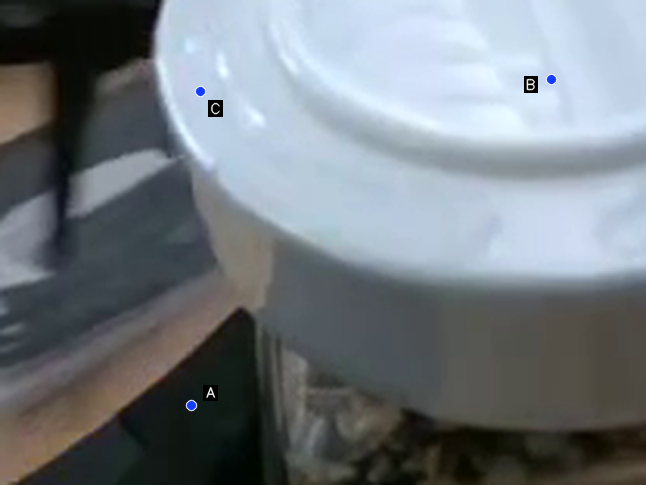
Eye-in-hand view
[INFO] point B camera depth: 58 millimeters
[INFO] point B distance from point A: 37 millimeters
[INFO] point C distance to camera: 63 millimeters
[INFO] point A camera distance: 78 millimeters
